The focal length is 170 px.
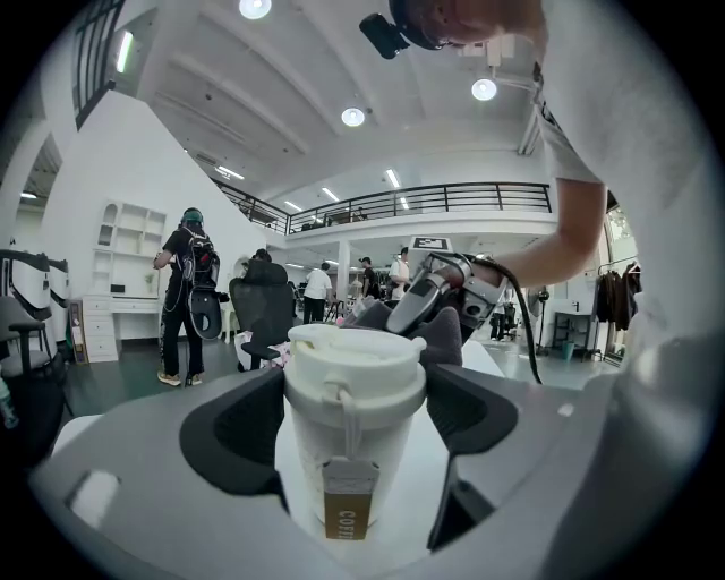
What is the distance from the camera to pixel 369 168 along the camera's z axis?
216.05 inches

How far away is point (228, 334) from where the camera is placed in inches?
94.40

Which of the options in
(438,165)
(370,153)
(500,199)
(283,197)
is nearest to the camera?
(500,199)

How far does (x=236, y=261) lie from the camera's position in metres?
2.828

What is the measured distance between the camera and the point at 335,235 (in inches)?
185.98

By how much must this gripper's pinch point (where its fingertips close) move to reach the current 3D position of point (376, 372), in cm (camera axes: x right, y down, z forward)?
(0.0, -2.0, -4.6)

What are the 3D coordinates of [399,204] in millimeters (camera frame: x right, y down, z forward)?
(1098, -2193, 4201)

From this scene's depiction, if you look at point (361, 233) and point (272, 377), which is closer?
point (272, 377)

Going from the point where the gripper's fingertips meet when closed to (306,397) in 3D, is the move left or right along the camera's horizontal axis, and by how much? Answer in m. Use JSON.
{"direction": "left", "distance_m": 0.030}

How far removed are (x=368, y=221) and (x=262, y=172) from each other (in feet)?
18.840

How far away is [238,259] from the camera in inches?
113.27

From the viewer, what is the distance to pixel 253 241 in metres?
3.145

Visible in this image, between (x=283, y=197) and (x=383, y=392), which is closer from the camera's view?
(x=383, y=392)

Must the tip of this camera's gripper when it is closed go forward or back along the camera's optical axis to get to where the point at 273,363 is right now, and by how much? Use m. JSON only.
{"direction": "forward", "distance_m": 0.764}

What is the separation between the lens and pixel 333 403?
0.199 ft

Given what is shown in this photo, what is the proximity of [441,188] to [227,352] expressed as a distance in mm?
5545

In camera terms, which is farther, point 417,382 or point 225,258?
point 225,258

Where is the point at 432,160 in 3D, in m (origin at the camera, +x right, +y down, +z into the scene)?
(2.141, -3.660, 4.028)

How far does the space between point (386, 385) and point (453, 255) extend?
213 mm

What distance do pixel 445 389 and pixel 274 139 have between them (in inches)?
295.36

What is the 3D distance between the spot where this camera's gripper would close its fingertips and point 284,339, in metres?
1.171

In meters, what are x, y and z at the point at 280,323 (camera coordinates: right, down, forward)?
(-0.547, 0.257, 1.135)

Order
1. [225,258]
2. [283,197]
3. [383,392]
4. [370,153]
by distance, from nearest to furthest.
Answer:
[383,392] → [225,258] → [370,153] → [283,197]

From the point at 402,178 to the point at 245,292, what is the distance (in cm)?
703.5

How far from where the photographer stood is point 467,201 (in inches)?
136.55

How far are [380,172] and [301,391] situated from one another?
23.624 feet

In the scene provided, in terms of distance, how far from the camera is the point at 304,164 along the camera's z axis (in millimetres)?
5579
